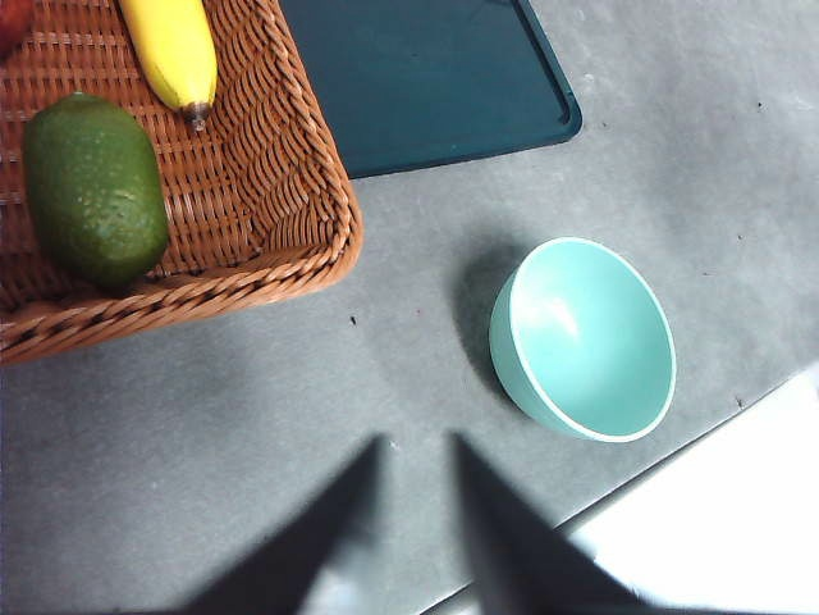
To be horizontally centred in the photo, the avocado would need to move right.
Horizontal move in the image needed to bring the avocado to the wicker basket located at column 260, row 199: right.
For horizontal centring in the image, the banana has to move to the right.
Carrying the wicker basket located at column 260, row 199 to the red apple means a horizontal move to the left in the frame.
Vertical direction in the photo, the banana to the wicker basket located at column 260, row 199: down.
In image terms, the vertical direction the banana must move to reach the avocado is down.
